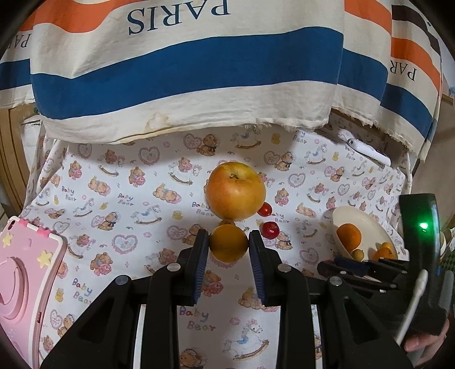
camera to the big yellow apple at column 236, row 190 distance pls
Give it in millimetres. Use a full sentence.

The distance between the lens and the big yellow apple at column 236, row 190 is 220 mm.

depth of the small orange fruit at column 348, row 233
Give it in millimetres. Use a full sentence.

The small orange fruit at column 348, row 233 is at a depth of 228 mm.

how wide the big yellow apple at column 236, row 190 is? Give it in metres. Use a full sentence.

Width-wise, the big yellow apple at column 236, row 190 comes in at 0.084 m.

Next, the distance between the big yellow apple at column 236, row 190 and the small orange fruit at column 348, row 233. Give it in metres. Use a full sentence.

The real-world distance between the big yellow apple at column 236, row 190 and the small orange fruit at column 348, row 233 is approximately 0.201 m.

